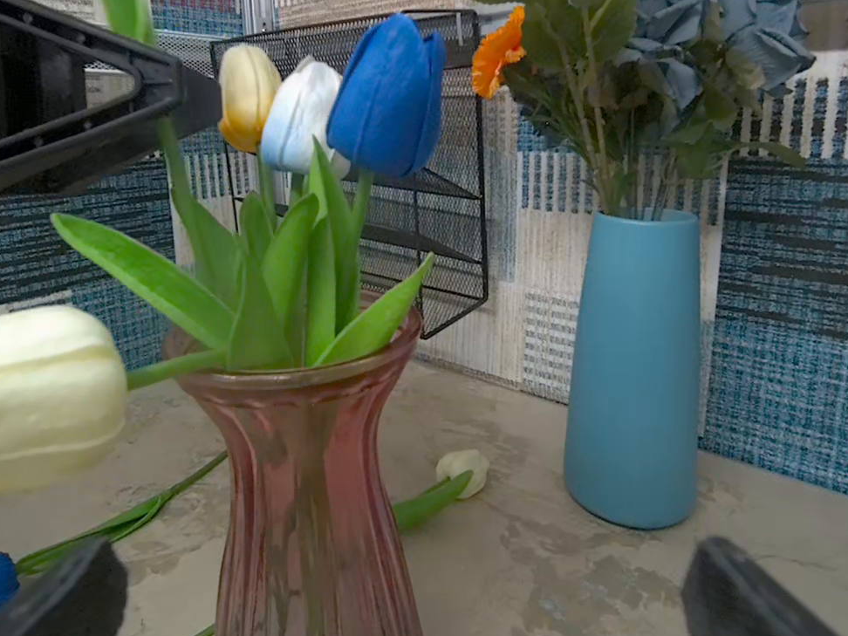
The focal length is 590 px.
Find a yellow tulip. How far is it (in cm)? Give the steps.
Location: (247, 66)
Edge pixels: (227, 141), (259, 48)
Size in the image = √((259 - 227)² + (141 - 48)²) = 98 px
Actual size ≈ 4.3 cm
Distance = focal length × actual size / size in the image = 590 × 4.3 / 98 = 25.9 cm
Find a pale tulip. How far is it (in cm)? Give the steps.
Location: (304, 99)
Edge pixels: (281, 170), (320, 62)
Size in the image = √((320 - 281)² + (170 - 62)²) = 115 px
Actual size ≈ 3.9 cm
Distance = focal length × actual size / size in the image = 590 × 3.9 / 115 = 20.0 cm
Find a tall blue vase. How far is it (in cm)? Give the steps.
Location: (636, 372)
Edge pixels: (628, 525), (641, 221)
Size in the image = √((641 - 628)² + (525 - 221)²) = 304 px
Actual size ≈ 21.0 cm
Distance = focal length × actual size / size in the image = 590 × 21.0 / 304 = 40.8 cm
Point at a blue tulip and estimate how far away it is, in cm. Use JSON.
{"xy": [386, 113], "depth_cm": 18.1}
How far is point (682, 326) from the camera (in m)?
0.411
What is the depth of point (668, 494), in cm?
42.8
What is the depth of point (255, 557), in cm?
21.7
